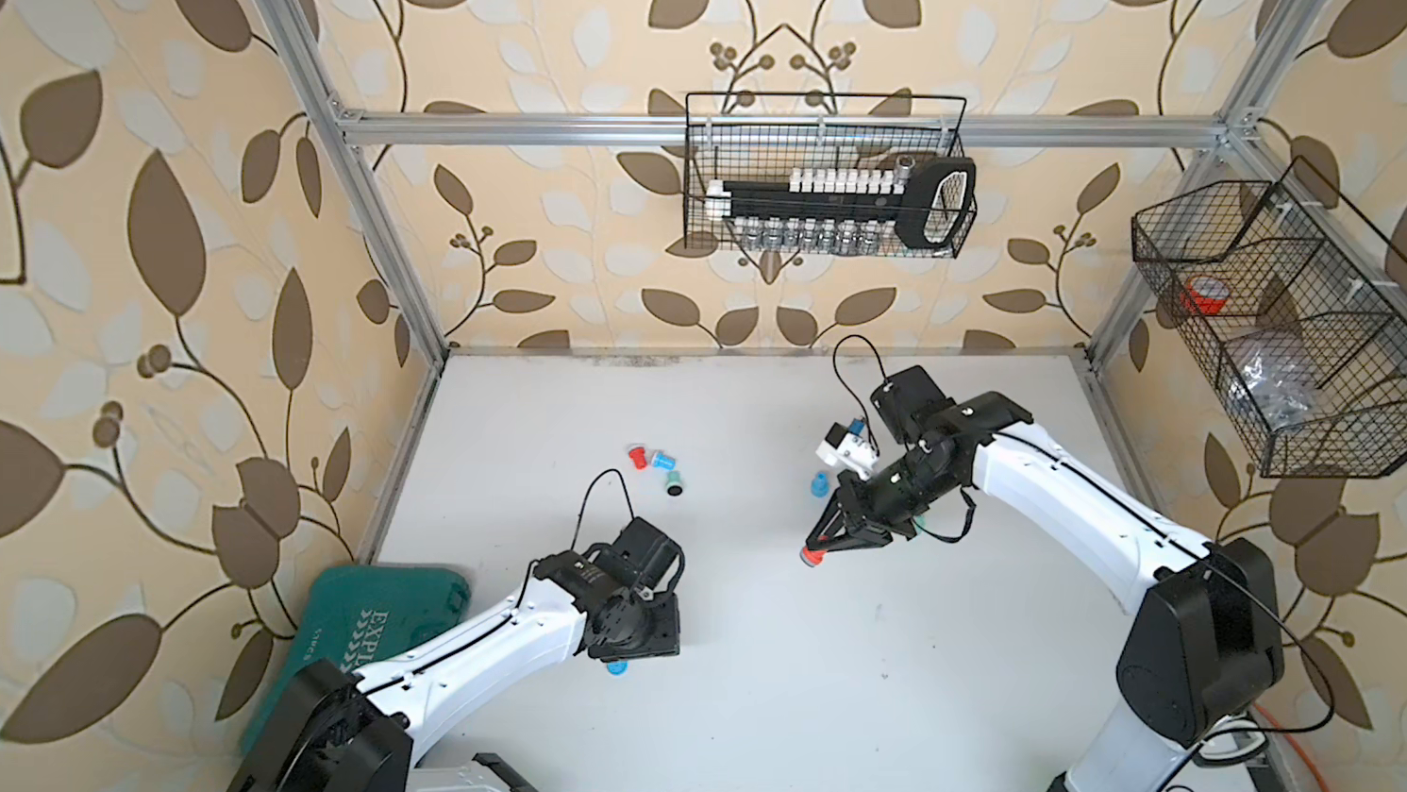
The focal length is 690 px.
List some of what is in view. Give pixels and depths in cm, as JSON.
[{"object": "socket rail tool black", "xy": [931, 199], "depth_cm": 84.5}]
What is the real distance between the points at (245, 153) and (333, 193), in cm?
18.5
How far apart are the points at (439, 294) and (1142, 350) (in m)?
1.18
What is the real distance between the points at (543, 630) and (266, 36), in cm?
79.0
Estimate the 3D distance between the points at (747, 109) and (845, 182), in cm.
19.7
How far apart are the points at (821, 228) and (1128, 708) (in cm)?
61.0
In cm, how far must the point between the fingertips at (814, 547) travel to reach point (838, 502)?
6.9
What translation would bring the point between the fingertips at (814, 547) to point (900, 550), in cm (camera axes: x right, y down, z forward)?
9.2, -0.1, -2.9
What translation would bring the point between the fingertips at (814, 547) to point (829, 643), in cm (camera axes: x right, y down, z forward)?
3.3, 14.6, 11.1
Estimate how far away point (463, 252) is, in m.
1.10
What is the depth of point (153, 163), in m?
0.66
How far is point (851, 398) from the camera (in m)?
0.82
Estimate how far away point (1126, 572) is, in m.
0.50
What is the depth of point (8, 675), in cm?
53.9
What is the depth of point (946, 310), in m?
1.19
